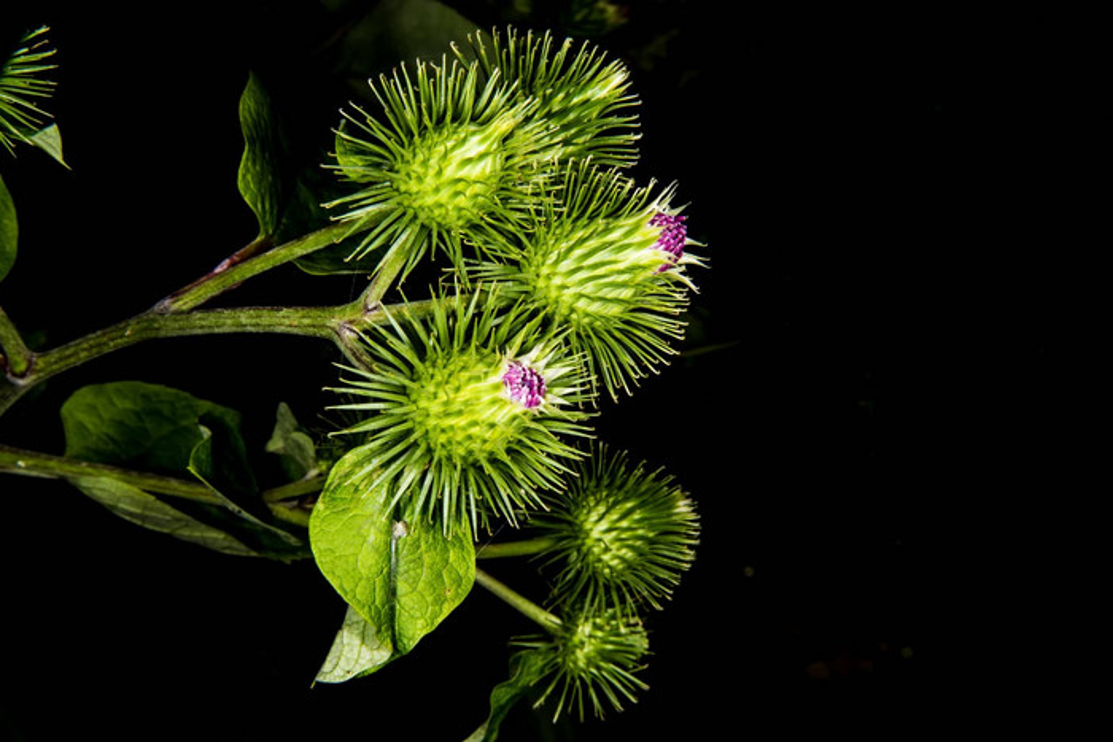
What is the distance between the camera and the cluster of flower buds located at (523, 328)? 16.3 centimeters
I need to know: is the broad green leaf located at (177, 455) nearer the camera than the spiky green sphere located at (466, 413) is? No
Estimate the distance between the camera and the green stem located at (248, 267). 16.6 centimeters
Is the spot at pixel (61, 328) nearer the camera than the heart-shaped leaf located at (387, 560), or is it the reverse? The heart-shaped leaf located at (387, 560)
So how far away from us is the spot at pixel (201, 132) in this picture? 21.4 centimeters
The spiky green sphere located at (466, 413) and the heart-shaped leaf located at (387, 560): distance? 2.5 centimeters
The spot at pixel (240, 350) is how far from the camera? 21.7 centimeters
